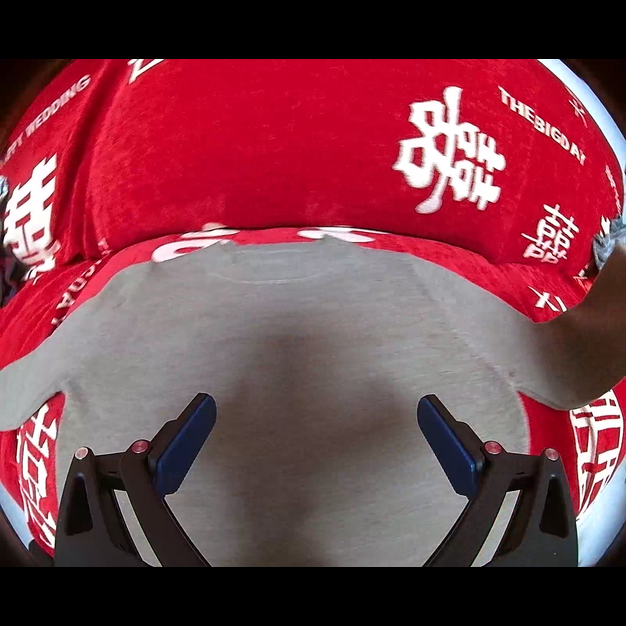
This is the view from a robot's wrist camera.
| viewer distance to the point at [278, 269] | 24.6 centimetres. |
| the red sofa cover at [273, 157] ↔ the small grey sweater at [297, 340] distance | 21.7 centimetres. |
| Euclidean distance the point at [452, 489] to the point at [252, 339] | 18.5 centimetres. |
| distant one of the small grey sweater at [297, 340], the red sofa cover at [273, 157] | The red sofa cover. |
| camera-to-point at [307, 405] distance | 15.5 centimetres. |
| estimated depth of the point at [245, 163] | 23.3 centimetres. |
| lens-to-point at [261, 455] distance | 13.1 centimetres. |
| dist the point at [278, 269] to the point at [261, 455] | 18.0 centimetres. |
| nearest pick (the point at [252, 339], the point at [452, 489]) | The point at [452, 489]. |
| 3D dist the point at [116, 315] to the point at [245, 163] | 22.6 centimetres. |
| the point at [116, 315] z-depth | 19.1 centimetres. |
